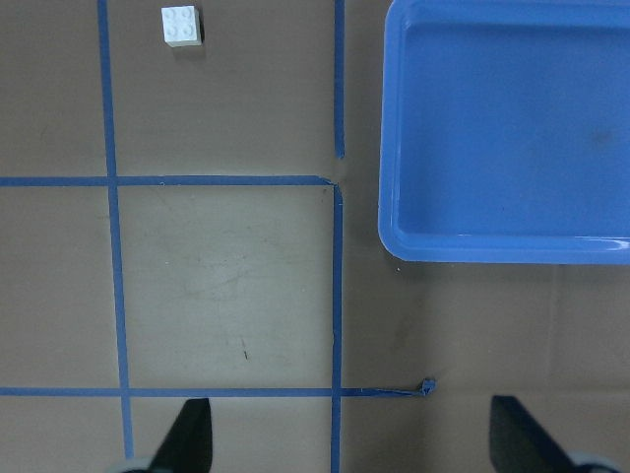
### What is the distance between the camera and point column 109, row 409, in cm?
It's 52.4 cm away.

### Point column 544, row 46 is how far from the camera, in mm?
Roughly 463 mm from the viewpoint.

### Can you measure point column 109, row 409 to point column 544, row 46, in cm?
roughly 61.7 cm

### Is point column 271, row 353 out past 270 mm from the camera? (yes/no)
yes

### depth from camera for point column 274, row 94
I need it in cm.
Approximately 47.3 cm.

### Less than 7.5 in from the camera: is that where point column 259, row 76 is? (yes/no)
no

